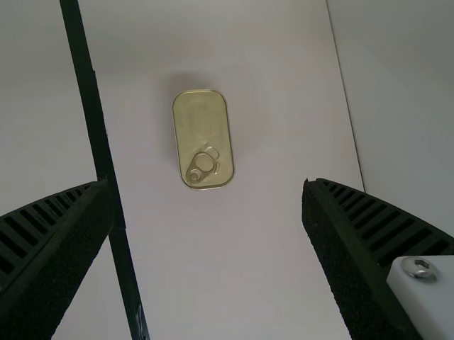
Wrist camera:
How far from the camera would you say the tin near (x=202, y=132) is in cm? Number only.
27.9
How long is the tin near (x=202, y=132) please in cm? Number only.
10.0
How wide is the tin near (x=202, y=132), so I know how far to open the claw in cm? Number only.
5.4
